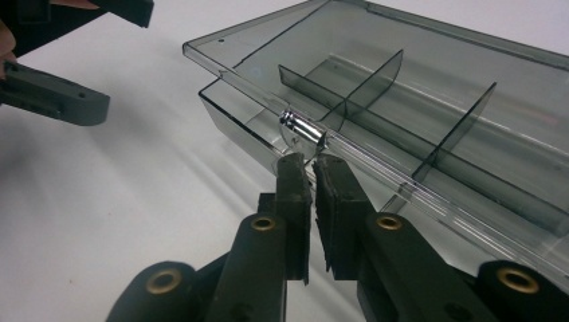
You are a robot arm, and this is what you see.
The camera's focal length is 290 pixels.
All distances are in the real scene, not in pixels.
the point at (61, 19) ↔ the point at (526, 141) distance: 0.484 metres
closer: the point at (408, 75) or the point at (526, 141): The point at (526, 141)
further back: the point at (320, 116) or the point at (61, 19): The point at (61, 19)
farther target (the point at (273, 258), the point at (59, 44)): The point at (59, 44)
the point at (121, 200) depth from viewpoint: 0.193 metres
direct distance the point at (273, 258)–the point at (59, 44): 0.425 metres
